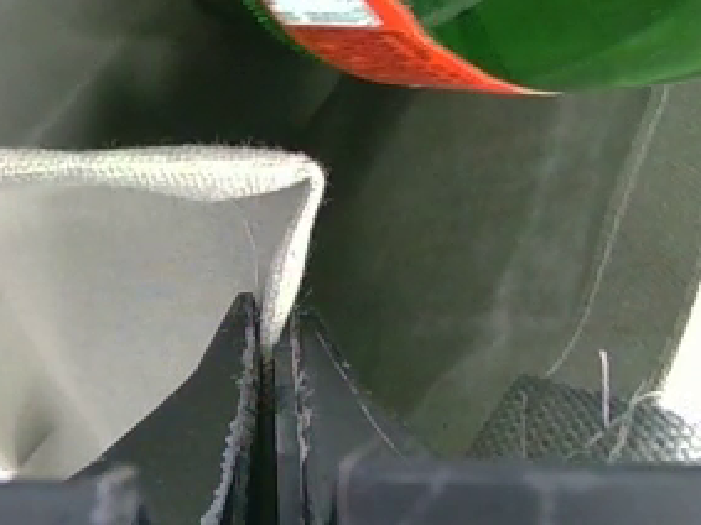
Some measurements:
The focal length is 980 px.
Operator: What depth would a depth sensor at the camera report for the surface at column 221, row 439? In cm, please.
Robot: 9.2
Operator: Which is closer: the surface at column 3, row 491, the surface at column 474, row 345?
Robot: surface at column 3, row 491
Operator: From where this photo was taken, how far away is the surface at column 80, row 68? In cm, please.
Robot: 37.3
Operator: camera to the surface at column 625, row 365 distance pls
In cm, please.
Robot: 19.5
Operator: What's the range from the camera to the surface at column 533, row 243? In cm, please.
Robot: 23.2
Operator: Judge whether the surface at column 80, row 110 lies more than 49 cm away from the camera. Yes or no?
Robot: no
